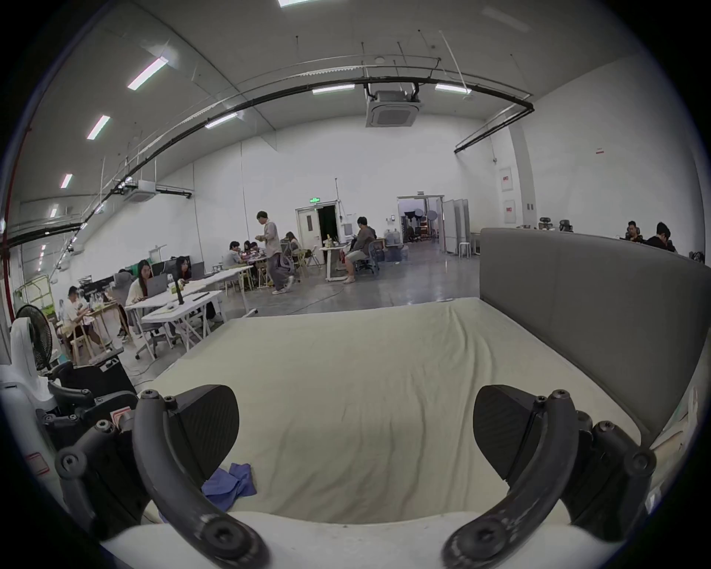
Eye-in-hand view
the depth at the spot at pixel x=431, y=128? 18.0 feet
How far is the spot at pixel x=319, y=421 to the spot at pixel x=431, y=128? 26.1 feet
Estimate the distance between the camera and the spot at pixel x=431, y=190. 20.0 feet
Along the viewing direction, how far away is the spot at pixel x=319, y=421? 1.8 feet
